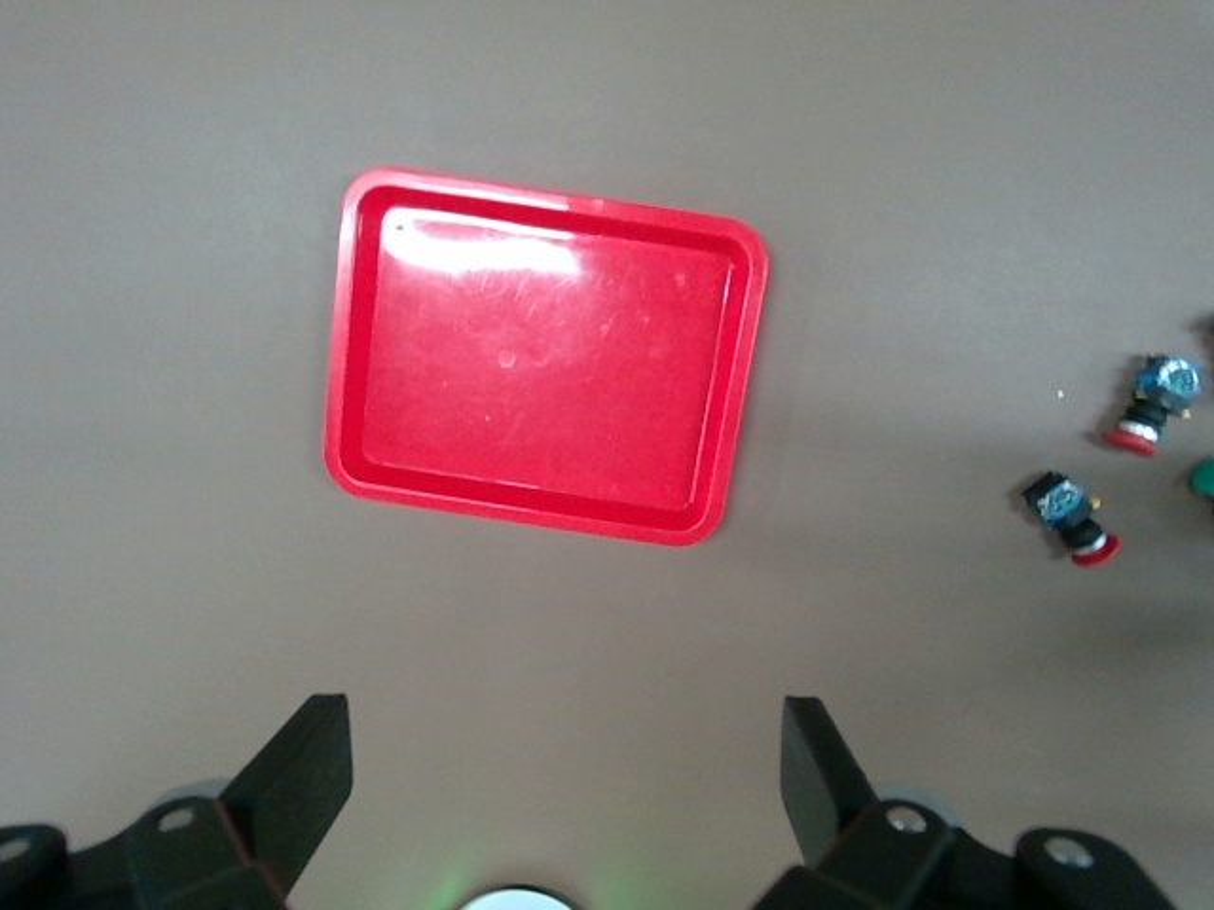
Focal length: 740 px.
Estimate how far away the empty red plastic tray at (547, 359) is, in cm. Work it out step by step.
Real size ≈ 33.4 cm
Edges: (333, 328), (746, 388)
Size in the image = sqrt((746 - 333)^2 + (388 - 328)^2) = 417 px
Distance from the camera = focal length * real size / size in the image = 740 * 33.4 / 417 = 59.3 cm
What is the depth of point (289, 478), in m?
0.64
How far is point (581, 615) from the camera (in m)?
0.66
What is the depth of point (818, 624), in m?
0.66
